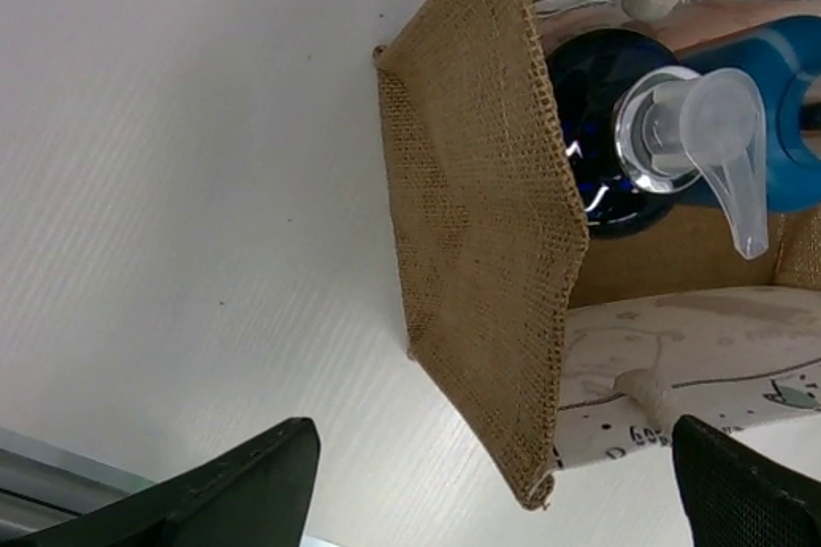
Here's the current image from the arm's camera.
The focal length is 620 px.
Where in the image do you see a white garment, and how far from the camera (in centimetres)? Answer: No white garment in view, so I can't say.
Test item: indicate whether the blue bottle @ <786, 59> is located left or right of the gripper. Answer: right
